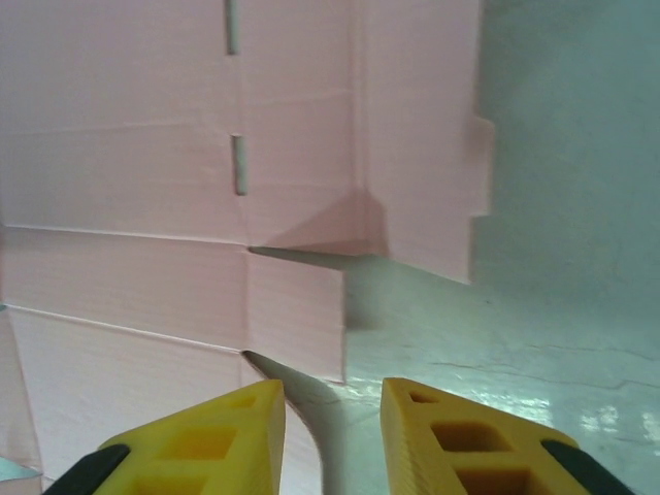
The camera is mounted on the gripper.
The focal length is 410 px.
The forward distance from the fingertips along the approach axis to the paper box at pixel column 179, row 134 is 8.1cm.
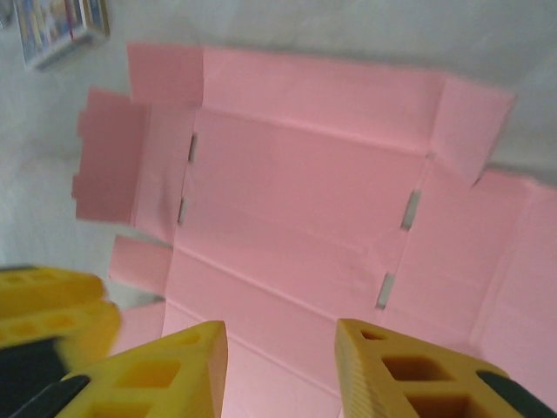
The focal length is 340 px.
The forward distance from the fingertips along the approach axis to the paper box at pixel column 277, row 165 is 13.0cm.
